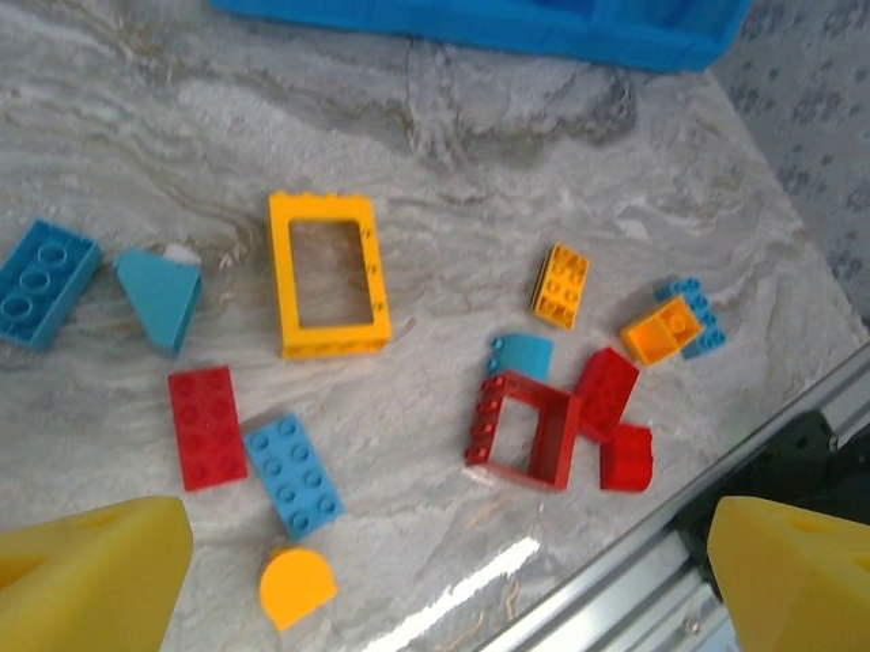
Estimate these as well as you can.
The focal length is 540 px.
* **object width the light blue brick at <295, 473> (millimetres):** 31
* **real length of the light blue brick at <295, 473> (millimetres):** 64
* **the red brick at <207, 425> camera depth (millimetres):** 285
